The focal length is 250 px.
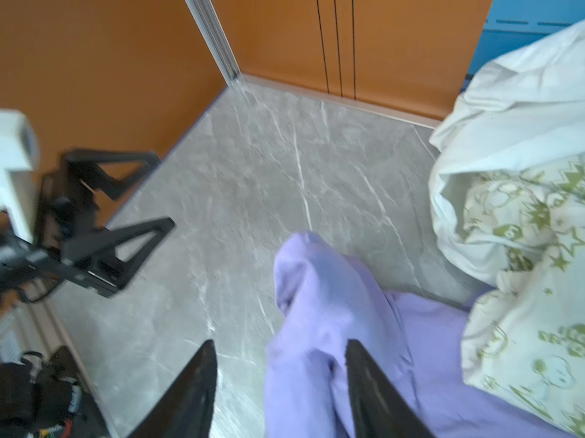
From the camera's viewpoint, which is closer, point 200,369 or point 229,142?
point 200,369

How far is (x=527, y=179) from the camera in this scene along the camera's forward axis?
0.29 m

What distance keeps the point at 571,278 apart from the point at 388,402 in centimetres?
28.1

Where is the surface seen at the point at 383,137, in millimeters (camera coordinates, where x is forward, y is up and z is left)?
(495, 152, -180)

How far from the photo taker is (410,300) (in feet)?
1.14

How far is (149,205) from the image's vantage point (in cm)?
57.8

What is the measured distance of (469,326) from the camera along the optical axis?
1.017 ft

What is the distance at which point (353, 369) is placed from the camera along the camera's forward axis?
0.09 metres

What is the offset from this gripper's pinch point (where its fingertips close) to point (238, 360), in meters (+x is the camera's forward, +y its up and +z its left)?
(0.287, -0.157, 0.079)

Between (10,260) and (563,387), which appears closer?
(10,260)

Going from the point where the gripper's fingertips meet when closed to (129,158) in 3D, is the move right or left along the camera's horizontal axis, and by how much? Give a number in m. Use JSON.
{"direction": "left", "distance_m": 0.169}

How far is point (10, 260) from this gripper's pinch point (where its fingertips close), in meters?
0.25

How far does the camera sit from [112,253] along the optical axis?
0.710 ft

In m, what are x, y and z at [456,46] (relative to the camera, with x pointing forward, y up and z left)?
(0.391, 0.254, -0.256)

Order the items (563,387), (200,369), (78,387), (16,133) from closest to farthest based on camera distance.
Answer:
(200,369), (16,133), (563,387), (78,387)

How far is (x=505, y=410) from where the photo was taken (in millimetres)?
284

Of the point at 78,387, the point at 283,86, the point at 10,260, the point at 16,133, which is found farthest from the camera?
the point at 283,86

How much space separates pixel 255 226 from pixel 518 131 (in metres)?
0.40

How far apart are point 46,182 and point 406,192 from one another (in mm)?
477

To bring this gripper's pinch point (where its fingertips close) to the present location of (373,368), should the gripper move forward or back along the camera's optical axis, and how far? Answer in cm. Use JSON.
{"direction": "back", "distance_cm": 1.7}

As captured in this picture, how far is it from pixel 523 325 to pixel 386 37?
44.4 centimetres

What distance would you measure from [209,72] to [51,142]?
0.43 m

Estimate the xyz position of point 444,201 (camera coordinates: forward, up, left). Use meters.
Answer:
(0.336, 0.022, -0.201)

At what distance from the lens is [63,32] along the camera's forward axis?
1.453 ft

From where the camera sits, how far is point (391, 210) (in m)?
0.43

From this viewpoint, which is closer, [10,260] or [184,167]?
[10,260]

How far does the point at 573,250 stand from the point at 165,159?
738 millimetres
